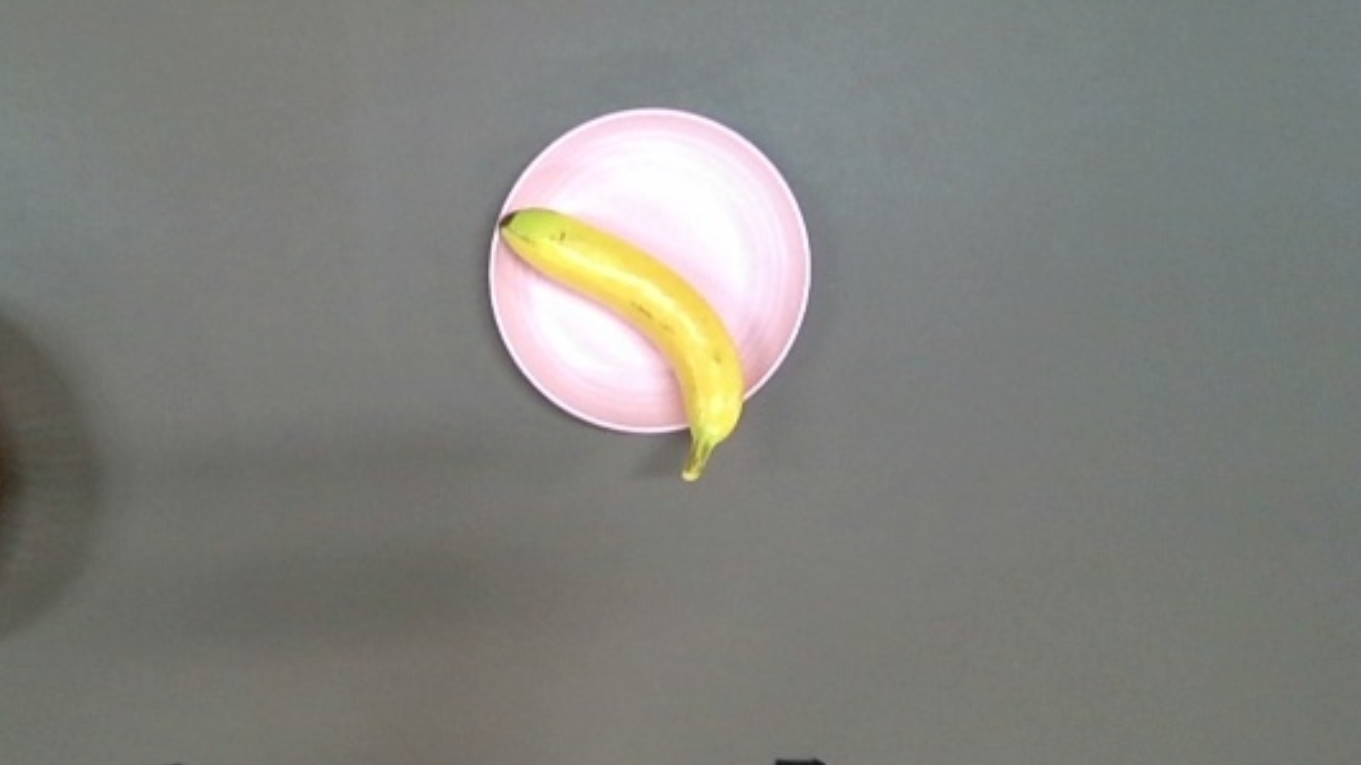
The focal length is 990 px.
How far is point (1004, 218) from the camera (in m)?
0.625
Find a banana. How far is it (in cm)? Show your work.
Pixel: (640, 305)
Opposite edges: (560, 213), (730, 434)
Size in pixels = √((730 − 560)² + (434 − 213)²) = 279 px
Actual size ≈ 16.8 cm
Distance = focal length × actual size / size in pixels = 990 × 16.8 / 279 = 59.6 cm
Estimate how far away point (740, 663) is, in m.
0.674
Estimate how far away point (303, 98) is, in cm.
61.9
